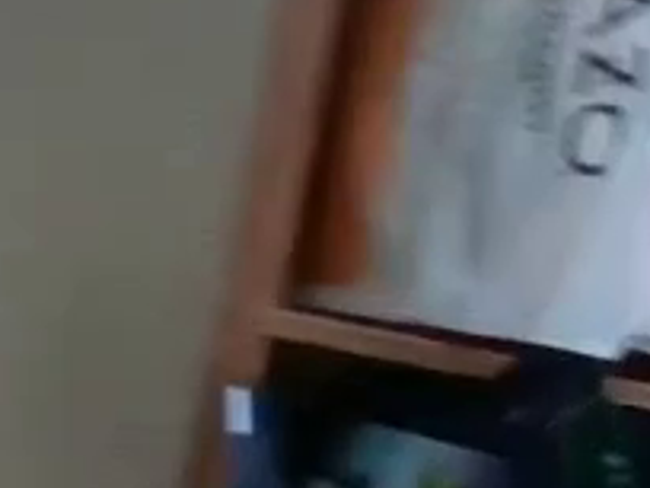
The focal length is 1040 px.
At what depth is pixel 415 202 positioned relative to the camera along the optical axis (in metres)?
0.15

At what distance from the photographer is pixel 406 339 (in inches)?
5.72

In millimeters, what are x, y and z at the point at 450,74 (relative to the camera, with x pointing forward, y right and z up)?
(156, 19, 25)

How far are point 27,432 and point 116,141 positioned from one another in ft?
0.18

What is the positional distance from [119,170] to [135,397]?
42mm

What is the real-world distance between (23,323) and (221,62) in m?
0.06

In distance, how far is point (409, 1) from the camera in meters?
0.17

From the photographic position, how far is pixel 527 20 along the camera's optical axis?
0.15 m

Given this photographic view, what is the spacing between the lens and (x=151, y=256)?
0.20 m

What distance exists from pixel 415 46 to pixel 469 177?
2.6 centimetres

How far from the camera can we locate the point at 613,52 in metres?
0.13

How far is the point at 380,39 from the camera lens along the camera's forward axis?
16.8 cm

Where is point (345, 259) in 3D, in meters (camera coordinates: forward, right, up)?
(0.161, 0.004, -0.003)

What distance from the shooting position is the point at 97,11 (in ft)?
0.68

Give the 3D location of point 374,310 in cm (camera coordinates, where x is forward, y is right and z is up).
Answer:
(15.3, 0.8, -1.0)

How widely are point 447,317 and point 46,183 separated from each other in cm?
9.1

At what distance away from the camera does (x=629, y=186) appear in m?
0.13
